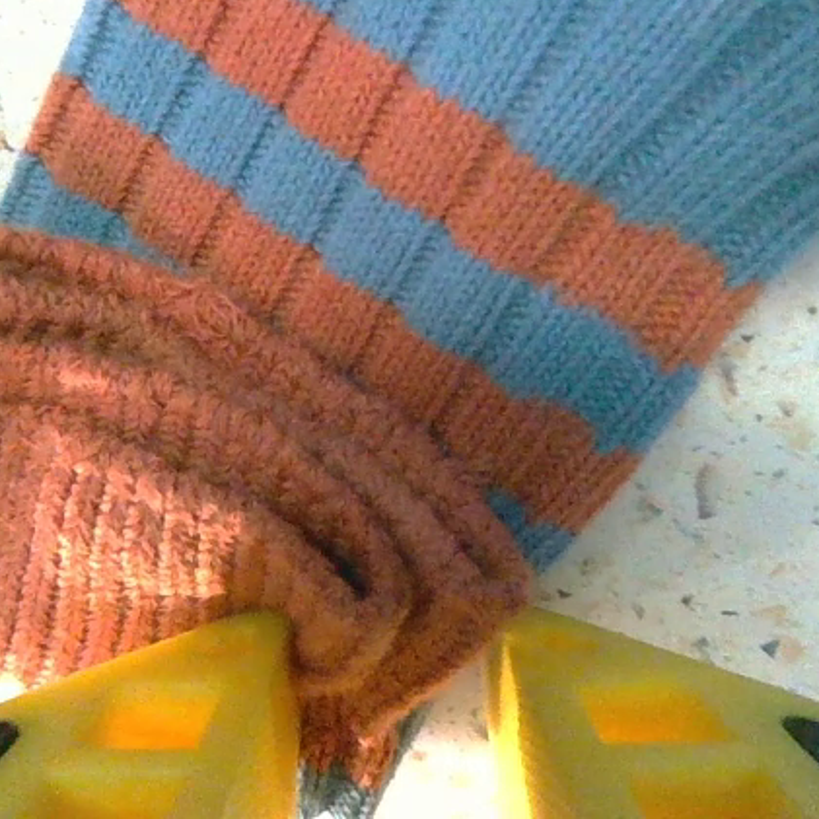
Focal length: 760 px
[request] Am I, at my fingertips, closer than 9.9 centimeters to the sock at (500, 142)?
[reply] yes
